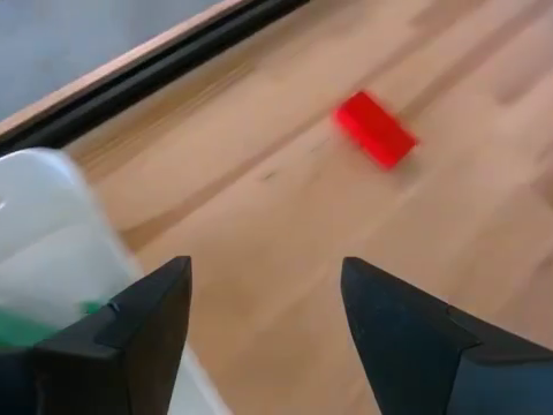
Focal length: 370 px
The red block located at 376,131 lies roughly 202 mm from the fingertips.
